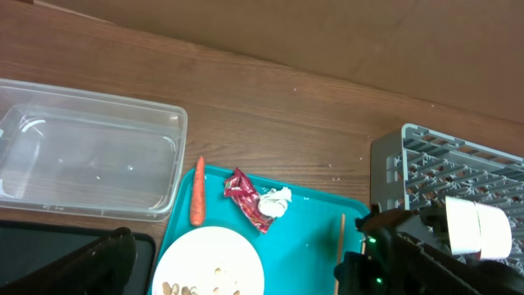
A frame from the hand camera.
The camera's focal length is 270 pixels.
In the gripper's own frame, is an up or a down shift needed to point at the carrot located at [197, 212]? down
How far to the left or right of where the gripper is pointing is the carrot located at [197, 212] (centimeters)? 11.7 centimeters left
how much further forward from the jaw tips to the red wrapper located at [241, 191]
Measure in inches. 13.8 inches
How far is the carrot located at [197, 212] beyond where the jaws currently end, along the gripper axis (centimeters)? 30.8 centimeters
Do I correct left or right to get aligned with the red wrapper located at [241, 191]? left
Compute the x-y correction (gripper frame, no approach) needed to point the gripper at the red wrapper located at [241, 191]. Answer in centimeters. 4.2 centimeters left; 22.5 centimeters down
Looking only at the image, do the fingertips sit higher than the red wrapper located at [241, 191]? no
